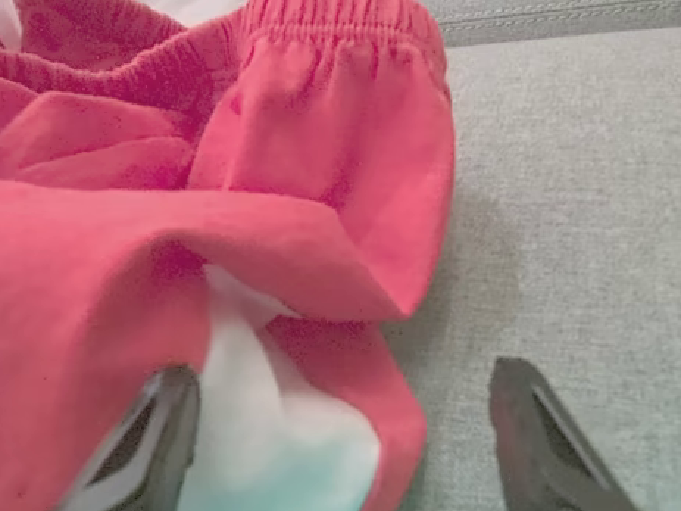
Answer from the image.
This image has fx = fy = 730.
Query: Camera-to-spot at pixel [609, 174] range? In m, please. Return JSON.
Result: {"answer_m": 0.210}
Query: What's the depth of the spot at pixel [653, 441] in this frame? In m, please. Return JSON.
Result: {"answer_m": 0.136}
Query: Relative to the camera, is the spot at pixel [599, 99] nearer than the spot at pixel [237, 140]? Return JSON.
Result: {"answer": false}
